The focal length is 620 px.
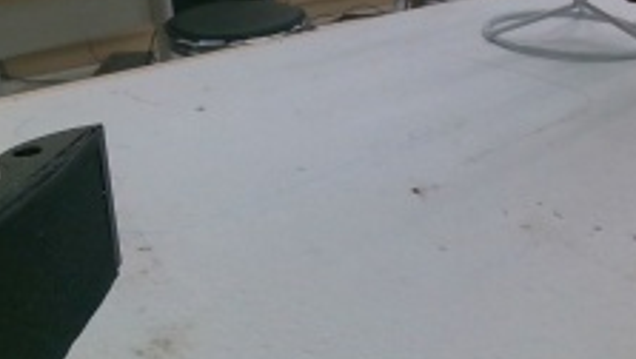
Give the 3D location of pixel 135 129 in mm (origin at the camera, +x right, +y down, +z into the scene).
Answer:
(-101, -28, 347)

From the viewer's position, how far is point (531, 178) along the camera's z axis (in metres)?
0.280

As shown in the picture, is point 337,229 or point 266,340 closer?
point 266,340

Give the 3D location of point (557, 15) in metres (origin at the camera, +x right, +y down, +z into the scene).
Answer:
(0.215, -0.147, 0.534)

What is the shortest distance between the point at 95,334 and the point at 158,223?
65 mm

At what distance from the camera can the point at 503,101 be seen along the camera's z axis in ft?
1.191

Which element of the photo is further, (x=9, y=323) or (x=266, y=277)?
(x=266, y=277)

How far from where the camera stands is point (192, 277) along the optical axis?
0.228 m

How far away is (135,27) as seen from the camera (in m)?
2.006

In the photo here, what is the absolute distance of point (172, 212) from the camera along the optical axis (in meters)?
0.268

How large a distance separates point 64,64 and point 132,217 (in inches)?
84.24

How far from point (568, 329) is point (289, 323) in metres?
0.088

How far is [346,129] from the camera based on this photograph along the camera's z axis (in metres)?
0.336

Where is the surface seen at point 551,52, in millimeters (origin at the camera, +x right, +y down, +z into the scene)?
(174, -94, 444)

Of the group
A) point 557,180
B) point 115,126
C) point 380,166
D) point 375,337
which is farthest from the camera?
point 115,126

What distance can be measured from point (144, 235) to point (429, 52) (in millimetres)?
275

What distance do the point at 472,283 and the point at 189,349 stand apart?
9.6cm

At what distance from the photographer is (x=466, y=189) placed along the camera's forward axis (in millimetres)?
273

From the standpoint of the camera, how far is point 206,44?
125.7 centimetres

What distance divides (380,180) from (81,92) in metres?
0.223

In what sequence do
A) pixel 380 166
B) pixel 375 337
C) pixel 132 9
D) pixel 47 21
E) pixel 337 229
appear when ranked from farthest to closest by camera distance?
pixel 132 9 > pixel 47 21 > pixel 380 166 > pixel 337 229 > pixel 375 337

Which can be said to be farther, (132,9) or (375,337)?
(132,9)

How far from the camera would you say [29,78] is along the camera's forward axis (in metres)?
2.158
